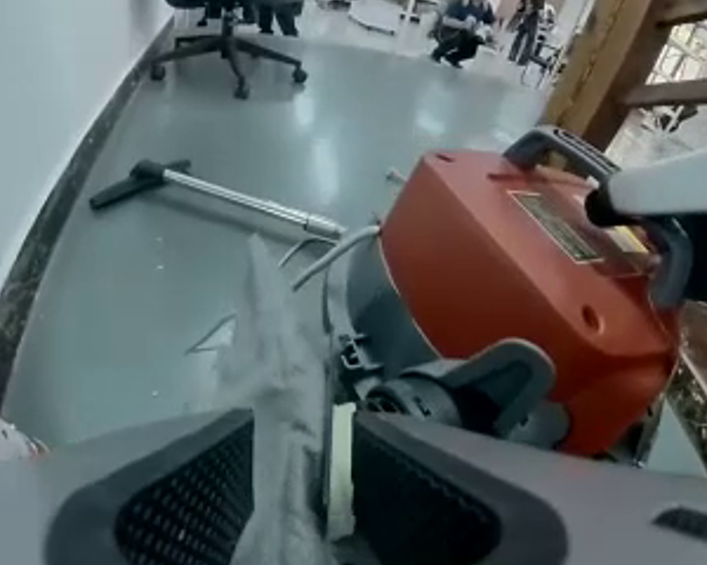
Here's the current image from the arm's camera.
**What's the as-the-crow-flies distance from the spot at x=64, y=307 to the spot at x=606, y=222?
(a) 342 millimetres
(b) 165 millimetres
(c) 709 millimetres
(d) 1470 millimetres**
c

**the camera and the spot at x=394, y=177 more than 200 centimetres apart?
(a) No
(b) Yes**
a

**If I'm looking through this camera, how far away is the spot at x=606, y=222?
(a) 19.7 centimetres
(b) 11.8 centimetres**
a

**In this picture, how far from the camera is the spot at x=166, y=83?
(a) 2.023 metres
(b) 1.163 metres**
b

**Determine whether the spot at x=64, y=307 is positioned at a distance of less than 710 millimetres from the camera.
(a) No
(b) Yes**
b

